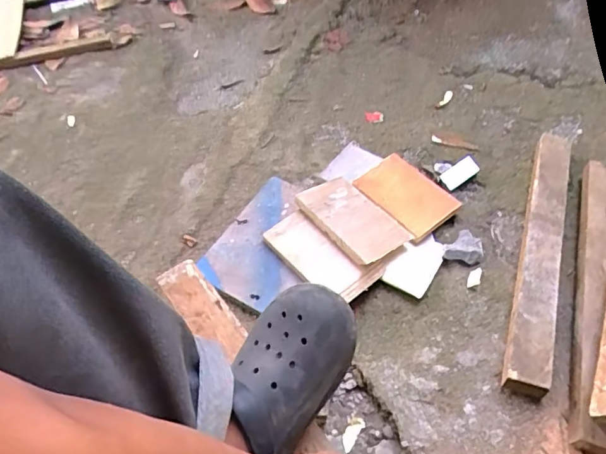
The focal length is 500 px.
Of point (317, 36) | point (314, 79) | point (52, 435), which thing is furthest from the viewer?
point (317, 36)

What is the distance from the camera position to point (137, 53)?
1.347m

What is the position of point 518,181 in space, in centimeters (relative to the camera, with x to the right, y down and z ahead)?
(40.8, -8.5, 95.0)

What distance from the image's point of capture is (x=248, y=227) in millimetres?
891

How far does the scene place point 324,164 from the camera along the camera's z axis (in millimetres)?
1035

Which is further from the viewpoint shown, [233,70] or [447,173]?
[233,70]

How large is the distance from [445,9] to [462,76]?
15.47 inches

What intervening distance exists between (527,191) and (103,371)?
32.25 inches

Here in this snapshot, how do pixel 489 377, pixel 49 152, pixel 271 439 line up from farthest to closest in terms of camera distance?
1. pixel 49 152
2. pixel 489 377
3. pixel 271 439

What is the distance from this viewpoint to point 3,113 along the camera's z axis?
1200 millimetres

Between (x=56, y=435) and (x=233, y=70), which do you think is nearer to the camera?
(x=56, y=435)

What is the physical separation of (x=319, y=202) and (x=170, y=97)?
58.7cm

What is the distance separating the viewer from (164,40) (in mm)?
1438

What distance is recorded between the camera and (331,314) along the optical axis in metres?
0.510

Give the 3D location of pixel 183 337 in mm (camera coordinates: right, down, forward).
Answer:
(-101, 94, 425)

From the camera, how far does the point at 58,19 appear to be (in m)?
1.418

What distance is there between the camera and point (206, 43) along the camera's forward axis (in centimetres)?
142.9

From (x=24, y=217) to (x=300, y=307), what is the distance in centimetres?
29.3

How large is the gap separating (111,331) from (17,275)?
0.094m

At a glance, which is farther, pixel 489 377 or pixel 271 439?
pixel 489 377

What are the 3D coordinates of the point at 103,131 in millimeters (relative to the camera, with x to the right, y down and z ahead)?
(-450, -215, 1129)

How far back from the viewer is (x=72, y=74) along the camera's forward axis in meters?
1.313

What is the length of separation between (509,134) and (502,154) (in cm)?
6.2
